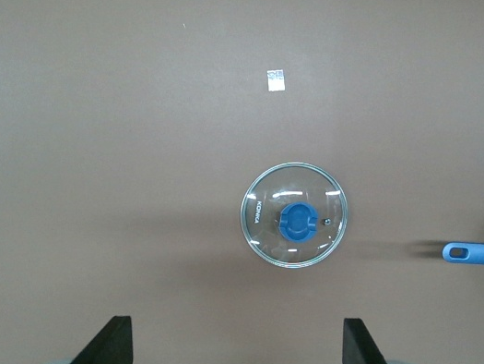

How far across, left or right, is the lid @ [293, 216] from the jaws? 5.7 centimeters to the right to line up with the lid @ [293, 216].
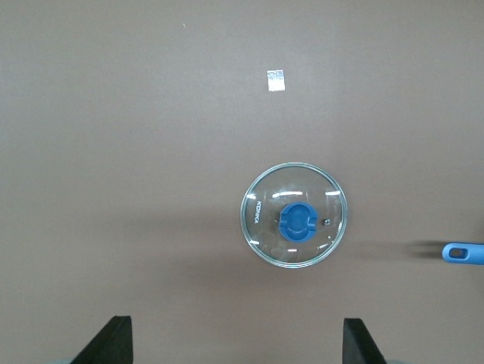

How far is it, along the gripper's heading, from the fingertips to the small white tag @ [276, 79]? Roughly 40.2 centimeters ahead of the tips.
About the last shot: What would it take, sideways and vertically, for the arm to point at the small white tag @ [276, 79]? Correction is 3.1 centimeters to the right and 19.6 centimeters up.
